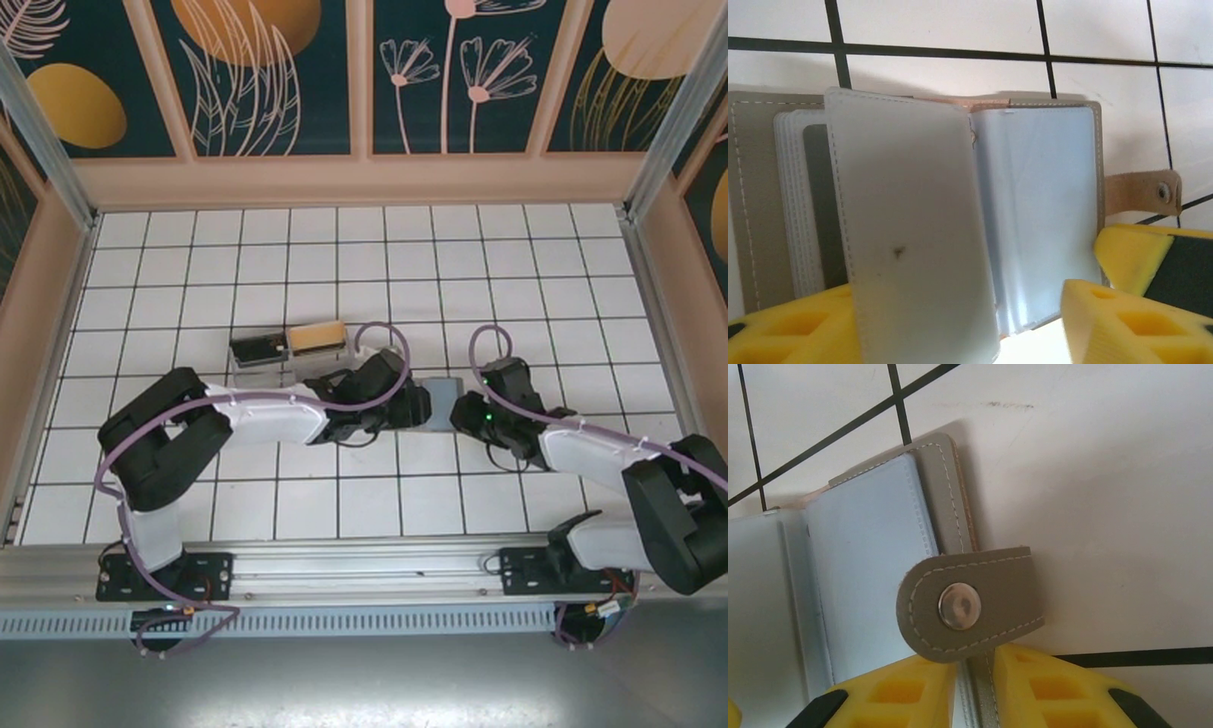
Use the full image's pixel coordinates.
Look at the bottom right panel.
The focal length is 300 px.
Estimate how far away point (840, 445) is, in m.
0.126
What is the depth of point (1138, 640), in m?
0.076
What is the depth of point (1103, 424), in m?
0.078
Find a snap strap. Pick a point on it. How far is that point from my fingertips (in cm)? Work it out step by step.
Where the fingertips would meet: at (976, 659), depth ~ 9.3 cm
Snap strap: at (970, 603), depth ~ 6.0 cm
Ahead = object depth - fingertip depth = 6.0 - 9.3 = -3.3 cm
Right of the fingertips ~ -0.2 cm
Down from the fingertips ~ -2.4 cm
Distance = sqrt(ahead**2 + right**2 + down**2) = sqrt((-3.3)**2 + (-0.2)**2 + (-2.4)**2) = 4.1 cm
